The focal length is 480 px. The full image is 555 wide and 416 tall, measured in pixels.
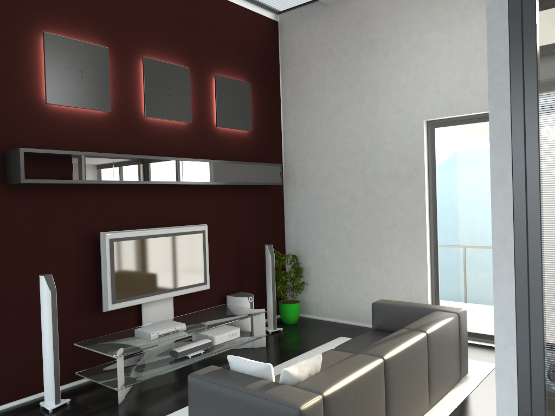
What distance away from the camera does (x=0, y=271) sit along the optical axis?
425cm

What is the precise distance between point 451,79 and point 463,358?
10.5 ft

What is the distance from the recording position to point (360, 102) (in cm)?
652

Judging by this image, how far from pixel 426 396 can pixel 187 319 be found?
279 cm

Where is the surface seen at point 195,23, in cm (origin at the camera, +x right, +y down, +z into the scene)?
(-104, -233, 606)

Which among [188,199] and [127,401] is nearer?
[127,401]

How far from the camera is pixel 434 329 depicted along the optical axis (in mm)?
3996

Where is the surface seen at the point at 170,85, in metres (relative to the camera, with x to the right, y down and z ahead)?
(-1.26, -1.45, 5.68)

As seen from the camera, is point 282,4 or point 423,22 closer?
point 423,22

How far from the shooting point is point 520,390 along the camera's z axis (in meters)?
1.17

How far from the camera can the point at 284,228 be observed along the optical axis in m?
7.41

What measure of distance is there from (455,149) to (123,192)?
12.8ft

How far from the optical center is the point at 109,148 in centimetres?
510

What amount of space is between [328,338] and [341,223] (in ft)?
5.33

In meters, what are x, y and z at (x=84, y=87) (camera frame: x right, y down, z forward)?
(-1.94, -1.21, 4.83)

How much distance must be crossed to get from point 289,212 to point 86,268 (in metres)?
3.30

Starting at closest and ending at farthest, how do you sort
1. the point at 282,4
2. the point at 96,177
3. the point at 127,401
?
the point at 127,401 < the point at 96,177 < the point at 282,4

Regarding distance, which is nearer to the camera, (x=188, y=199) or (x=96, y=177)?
(x=96, y=177)

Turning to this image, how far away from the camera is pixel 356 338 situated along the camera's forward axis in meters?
4.70

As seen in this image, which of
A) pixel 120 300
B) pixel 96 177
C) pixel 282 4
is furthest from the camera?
pixel 282 4

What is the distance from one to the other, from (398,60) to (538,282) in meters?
5.51

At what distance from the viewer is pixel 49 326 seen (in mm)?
4197

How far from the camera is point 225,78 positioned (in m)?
6.38
